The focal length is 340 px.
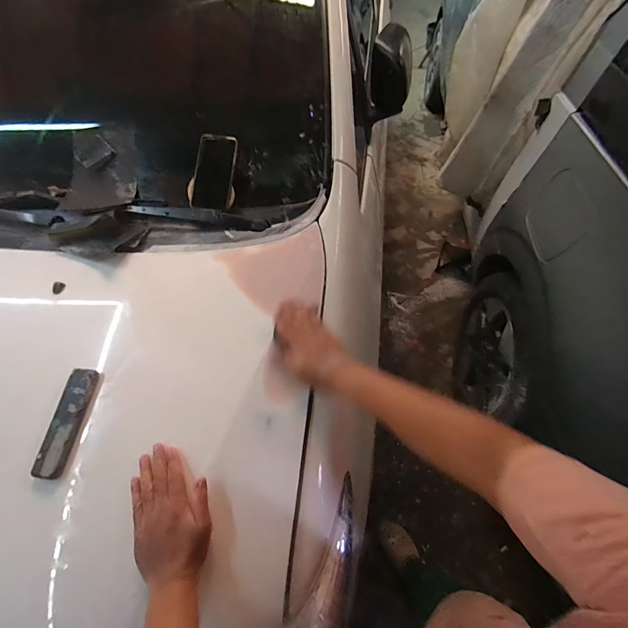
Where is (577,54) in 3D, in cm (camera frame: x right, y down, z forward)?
(79.1, -77.7, 103.3)

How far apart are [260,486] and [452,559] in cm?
117.9

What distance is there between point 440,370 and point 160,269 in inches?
63.33

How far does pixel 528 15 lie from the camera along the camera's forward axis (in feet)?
4.760

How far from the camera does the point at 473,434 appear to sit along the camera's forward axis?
0.412 m

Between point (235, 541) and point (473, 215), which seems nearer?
point (235, 541)

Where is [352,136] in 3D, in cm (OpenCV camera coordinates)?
(9.0, -41.2, 79.9)

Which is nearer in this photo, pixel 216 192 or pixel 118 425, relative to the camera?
pixel 118 425

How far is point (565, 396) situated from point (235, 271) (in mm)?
1035

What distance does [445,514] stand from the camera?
4.387 feet

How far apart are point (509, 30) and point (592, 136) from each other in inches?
38.26

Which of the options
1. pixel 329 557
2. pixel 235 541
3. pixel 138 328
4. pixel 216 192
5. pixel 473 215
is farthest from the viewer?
pixel 473 215

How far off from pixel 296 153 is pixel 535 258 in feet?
2.750

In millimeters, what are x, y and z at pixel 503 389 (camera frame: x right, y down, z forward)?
(679, 271, 1236)

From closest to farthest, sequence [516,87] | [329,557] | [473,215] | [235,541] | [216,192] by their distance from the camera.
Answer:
1. [235,541]
2. [329,557]
3. [216,192]
4. [516,87]
5. [473,215]

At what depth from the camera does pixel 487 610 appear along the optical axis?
585 millimetres

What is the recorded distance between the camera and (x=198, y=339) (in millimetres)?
615

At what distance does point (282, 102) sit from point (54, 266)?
0.598 m

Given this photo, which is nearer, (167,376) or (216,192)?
(167,376)

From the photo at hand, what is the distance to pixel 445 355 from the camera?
1.976 m

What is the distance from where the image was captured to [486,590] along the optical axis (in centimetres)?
121.5

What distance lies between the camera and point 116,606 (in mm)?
458

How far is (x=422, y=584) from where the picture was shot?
3.908ft
